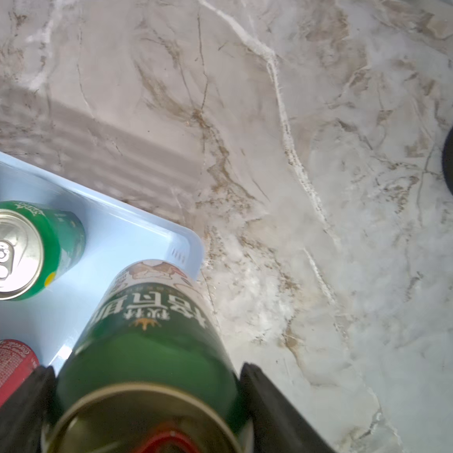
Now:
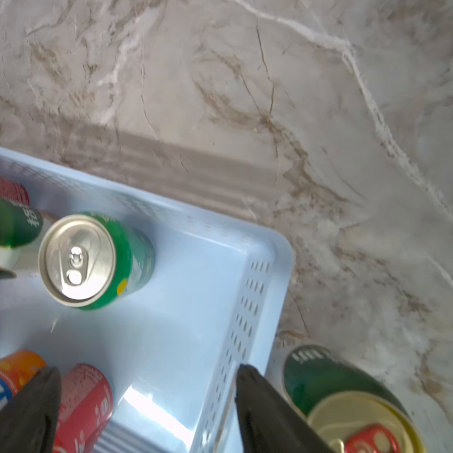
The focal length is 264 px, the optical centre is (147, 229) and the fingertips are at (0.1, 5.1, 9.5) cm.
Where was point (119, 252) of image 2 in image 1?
[47, 249]
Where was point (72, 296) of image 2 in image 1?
out of view
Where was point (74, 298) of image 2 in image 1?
out of view
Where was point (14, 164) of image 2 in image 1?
out of view
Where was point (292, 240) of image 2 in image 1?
[208, 229]
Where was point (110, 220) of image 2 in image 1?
[38, 213]
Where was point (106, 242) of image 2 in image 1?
[34, 238]
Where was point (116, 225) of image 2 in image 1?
[45, 220]
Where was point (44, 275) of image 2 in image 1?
out of view
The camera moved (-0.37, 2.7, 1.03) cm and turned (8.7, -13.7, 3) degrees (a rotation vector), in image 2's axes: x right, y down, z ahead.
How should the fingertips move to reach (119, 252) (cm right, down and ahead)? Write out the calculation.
Match in image 1: (47, 249)
Lens distortion: small
Corrected for the turn = (47, 249) rotated by (-8.7, 13.7, -3) degrees = (115, 291)
Parallax in y = 291 - 252 = 39 px
Pixels from centre = 291 - 229 = 62 px
Depth = (focal length * move down - pixels from centre * move ahead) / parallax = (264 * 2.7 - 62 * 1.03) / 39 = (712.8 - 63.86) / 39 = 648.94 / 39 = 16.6 cm
Right of the camera = (x - centre x) * depth / focal length = (119 - 147) * 16.6 / 264 = -1.8 cm
Down from the camera = (y - centre y) * depth / focal length = (252 - 229) * 16.6 / 264 = 1.4 cm
Offset = (right, down, depth) - fingertips = (-1.8, 1.4, 16.6) - (0.1, 5.1, 9.5) = (-1.9, -3.7, 7.1) cm
Is that point where the fingertips would close? no
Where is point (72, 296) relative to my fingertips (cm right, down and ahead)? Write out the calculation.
Match in image 1: out of view, so can't triangulate
Depth by eye: about 17.1 cm
Right of the camera: about -4.9 cm
Down from the camera: about 4.0 cm
Offset = (right, down, depth) - fingertips = (-4.9, 4.0, 17.1) - (0.1, 5.1, 9.5) = (-5.0, -1.1, 7.6) cm
Is that point where the fingertips would close? no
